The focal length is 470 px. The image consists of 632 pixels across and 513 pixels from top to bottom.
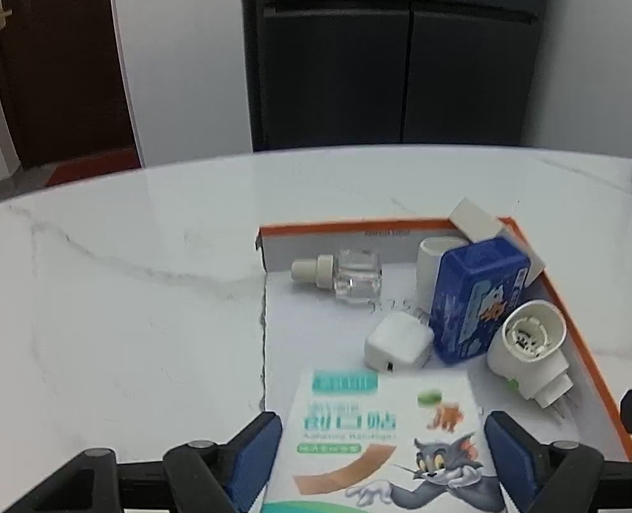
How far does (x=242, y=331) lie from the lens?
381mm

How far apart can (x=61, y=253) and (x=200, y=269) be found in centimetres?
18.4

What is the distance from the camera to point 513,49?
48.56 inches

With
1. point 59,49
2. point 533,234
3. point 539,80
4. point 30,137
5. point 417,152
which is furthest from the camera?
point 30,137

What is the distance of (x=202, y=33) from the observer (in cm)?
115.4

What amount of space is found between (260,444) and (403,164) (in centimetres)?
51.0

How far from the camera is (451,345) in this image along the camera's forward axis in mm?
325

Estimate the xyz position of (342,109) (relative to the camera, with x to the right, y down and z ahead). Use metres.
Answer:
(0.068, -0.437, 1.354)

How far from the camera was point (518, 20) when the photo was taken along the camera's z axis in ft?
3.895

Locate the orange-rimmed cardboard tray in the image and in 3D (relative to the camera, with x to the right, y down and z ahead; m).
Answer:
(585, 392), at (0.186, 0.092, 0.281)

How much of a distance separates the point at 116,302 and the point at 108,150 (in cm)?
214.3

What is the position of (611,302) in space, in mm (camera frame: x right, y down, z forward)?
(279, 37, 386)

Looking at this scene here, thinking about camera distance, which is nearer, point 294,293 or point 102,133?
point 294,293

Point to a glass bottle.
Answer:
(345, 274)

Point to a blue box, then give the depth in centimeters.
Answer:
(479, 298), 30.2 centimeters

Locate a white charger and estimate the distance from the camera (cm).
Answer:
(396,346), 32.3 cm

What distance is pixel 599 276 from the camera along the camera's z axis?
415 millimetres

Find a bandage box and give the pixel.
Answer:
(379,463)

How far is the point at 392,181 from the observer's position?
21.72 inches

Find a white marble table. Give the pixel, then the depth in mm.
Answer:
[101,293], 426 mm

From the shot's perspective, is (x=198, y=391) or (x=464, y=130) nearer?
(x=198, y=391)

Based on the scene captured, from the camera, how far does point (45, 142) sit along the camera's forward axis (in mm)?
2176
